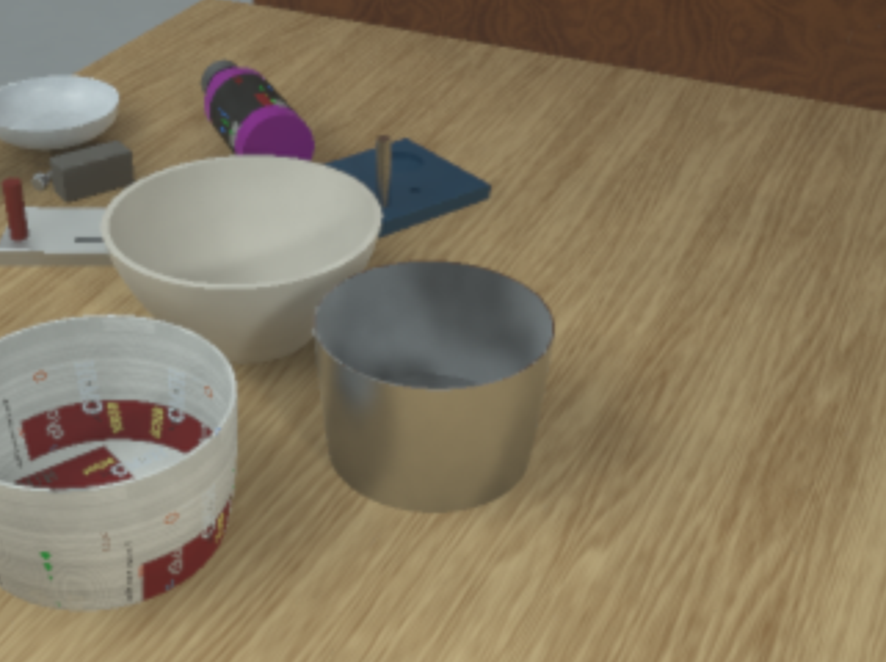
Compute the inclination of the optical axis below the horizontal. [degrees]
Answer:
33°
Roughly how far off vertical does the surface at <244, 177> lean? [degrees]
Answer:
17°
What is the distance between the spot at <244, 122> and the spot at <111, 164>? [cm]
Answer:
8.4 cm
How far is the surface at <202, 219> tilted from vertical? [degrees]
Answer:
27°
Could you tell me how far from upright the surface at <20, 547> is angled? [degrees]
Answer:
5°
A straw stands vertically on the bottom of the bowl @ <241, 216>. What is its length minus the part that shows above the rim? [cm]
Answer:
6.1 cm
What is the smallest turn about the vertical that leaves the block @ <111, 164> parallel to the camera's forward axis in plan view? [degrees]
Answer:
52°
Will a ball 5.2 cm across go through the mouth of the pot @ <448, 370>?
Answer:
Yes
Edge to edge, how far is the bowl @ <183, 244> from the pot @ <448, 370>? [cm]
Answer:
1.7 cm
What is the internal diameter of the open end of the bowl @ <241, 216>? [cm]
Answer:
13.1 cm
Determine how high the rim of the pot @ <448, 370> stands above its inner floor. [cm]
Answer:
5.9 cm
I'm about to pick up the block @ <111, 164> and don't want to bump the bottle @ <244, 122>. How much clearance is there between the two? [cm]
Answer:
6.0 cm
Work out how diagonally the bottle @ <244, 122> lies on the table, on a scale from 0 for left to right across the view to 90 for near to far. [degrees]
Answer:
65°
